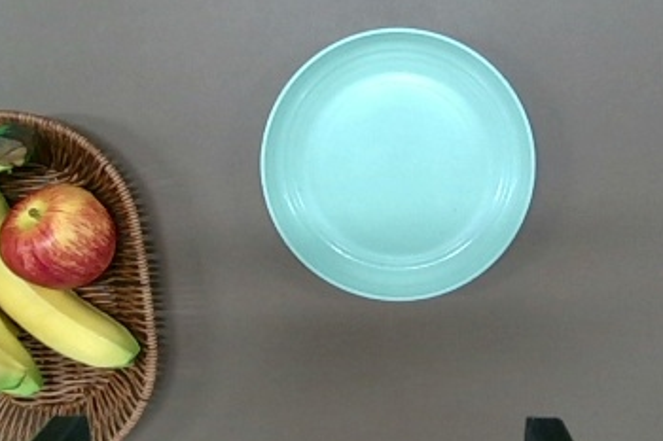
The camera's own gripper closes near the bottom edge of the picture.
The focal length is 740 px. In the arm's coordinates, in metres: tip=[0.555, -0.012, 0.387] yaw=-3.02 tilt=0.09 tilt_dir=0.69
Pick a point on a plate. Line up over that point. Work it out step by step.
Plate: at (398, 148)
Where the gripper would land: (381, 169)
Offset right in the picture ≈ 0.013 m
Offset up in the picture ≈ 0.016 m
Picture right, in the arm's axes = (cos(yaw), sin(yaw)) = (cos(-3.02), sin(-3.02)) = (-0.993, -0.121)
Picture up, in the arm's axes = (-sin(yaw), cos(yaw)) = (0.121, -0.993)
Move = offset right · picture right + offset up · picture up = 0.013 · (-0.993, -0.121) + 0.016 · (0.121, -0.993) = (-0.011, -0.017) m
New position = tip + move = (0.555, -0.012) + (-0.011, -0.017) = (0.544, -0.029) m
Distance to move = √((-0.011)² + (-0.017)²) = 0.02025 m
Lined up before moving (within 0.02 m)? 0.02025 ≥ 0.02, so no
